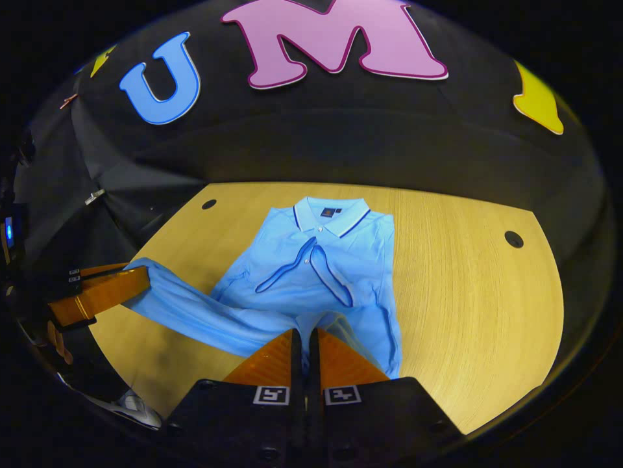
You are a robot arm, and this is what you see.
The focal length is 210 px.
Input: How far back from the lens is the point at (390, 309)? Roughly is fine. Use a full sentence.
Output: From the look of it, the point at (390, 309) is 265 mm from the camera.
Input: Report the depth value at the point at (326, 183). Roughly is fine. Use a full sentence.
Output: The distance from the camera to the point at (326, 183) is 576 mm.
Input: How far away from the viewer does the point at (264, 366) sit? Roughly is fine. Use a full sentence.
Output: The range from the camera to the point at (264, 366) is 84 mm.
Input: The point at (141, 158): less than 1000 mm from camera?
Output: yep
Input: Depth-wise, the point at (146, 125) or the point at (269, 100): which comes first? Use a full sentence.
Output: Between the point at (269, 100) and the point at (146, 125), the nearer to the camera turns out to be the point at (269, 100).
